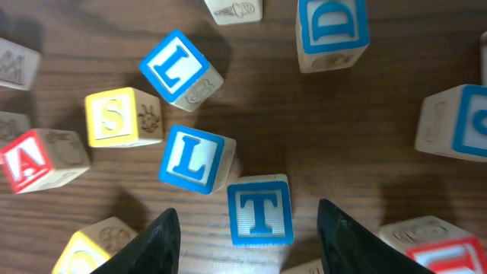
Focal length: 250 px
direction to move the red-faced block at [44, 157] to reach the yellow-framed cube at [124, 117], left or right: right
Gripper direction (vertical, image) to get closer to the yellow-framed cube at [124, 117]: up.
